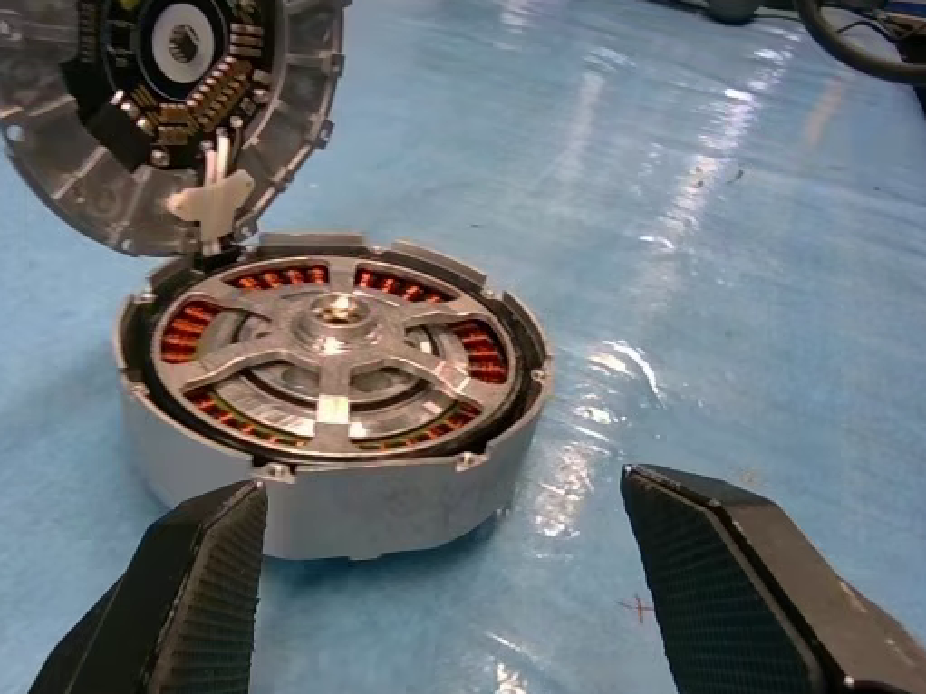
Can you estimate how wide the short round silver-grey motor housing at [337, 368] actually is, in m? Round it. 0.08m
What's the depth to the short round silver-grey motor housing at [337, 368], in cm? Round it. 15cm
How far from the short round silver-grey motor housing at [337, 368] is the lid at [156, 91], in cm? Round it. 7cm
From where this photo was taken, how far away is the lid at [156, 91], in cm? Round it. 15cm
